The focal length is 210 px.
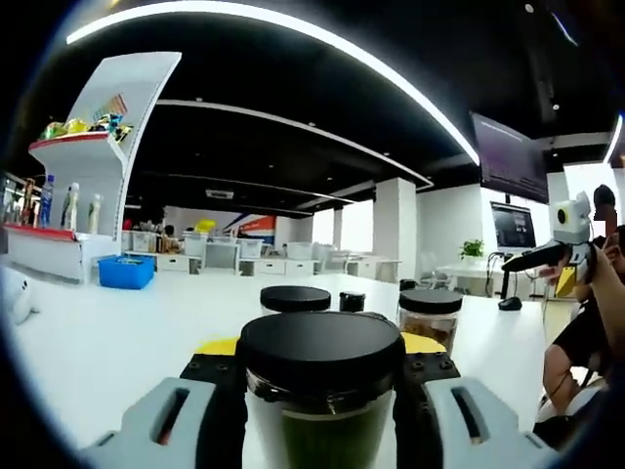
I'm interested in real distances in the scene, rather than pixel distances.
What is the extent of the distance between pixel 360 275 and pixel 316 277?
82.72 inches

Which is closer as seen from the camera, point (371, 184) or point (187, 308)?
point (187, 308)

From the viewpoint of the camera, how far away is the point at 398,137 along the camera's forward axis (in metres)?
3.00

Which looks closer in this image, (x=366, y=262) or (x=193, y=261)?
(x=193, y=261)

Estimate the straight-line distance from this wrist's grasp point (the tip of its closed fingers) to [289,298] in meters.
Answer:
0.09

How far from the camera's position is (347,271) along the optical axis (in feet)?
10.23

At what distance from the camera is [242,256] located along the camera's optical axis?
2.31 metres

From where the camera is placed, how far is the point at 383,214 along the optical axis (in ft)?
15.03

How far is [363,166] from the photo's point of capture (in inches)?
164.77

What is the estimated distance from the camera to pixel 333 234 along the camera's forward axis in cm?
622.3

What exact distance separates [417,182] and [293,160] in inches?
118.88

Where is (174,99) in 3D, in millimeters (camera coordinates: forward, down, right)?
(1741, -1847, -1931)

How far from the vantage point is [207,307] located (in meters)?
0.47

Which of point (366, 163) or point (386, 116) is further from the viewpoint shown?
point (366, 163)

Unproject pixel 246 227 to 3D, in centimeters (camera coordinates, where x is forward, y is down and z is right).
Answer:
(606.3, -34.6, -224.7)

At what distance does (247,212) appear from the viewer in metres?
6.24

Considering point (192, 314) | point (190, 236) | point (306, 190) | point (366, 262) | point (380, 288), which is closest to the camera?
point (192, 314)

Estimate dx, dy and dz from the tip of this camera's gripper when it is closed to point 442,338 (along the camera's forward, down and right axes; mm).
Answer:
(62, 65, 144)

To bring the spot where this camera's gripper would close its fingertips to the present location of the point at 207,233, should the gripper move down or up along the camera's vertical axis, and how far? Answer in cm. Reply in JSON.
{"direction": "up", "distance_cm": 11.3}

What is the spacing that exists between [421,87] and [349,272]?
285.3 centimetres

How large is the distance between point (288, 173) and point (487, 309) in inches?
185.10

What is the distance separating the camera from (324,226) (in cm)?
642.3

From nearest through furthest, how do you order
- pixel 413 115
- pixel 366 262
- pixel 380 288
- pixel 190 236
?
pixel 380 288, pixel 190 236, pixel 413 115, pixel 366 262

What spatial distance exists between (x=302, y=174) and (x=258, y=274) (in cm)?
304.5

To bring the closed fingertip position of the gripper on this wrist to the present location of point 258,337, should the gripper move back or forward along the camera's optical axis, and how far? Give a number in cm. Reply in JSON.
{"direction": "back", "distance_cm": 3.7}

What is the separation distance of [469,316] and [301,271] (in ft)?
7.66

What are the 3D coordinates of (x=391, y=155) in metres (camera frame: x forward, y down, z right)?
(3.618, -1.603, 1.385)
